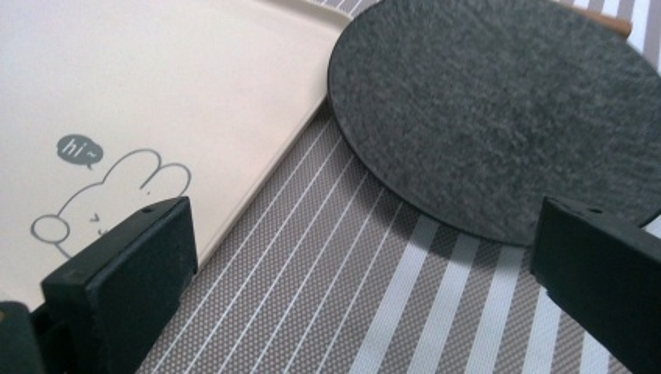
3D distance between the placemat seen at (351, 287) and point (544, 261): 10cm.
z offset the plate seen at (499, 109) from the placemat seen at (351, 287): 5cm.
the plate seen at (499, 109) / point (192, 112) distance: 20cm.
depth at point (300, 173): 20cm.
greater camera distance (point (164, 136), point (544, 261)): Point (164, 136).
